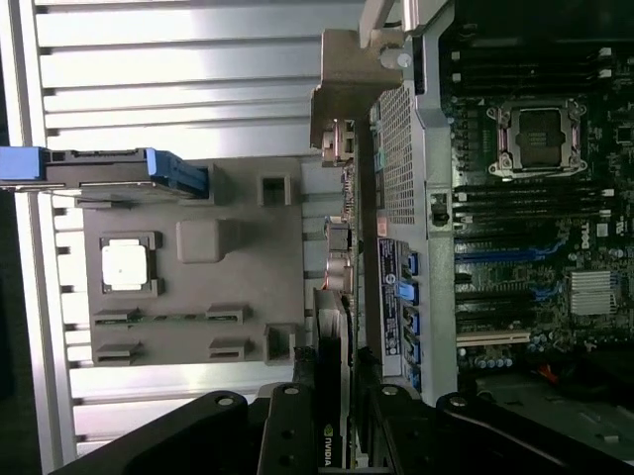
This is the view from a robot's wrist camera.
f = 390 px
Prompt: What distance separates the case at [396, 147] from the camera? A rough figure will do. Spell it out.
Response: Thirty centimetres.

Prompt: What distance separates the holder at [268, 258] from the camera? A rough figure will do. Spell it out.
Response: Forty centimetres.

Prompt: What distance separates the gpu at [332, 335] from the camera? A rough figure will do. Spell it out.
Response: Fourteen centimetres.

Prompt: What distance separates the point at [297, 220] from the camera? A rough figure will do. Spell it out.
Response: Forty centimetres.

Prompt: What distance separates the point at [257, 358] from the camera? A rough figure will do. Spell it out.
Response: Forty centimetres.

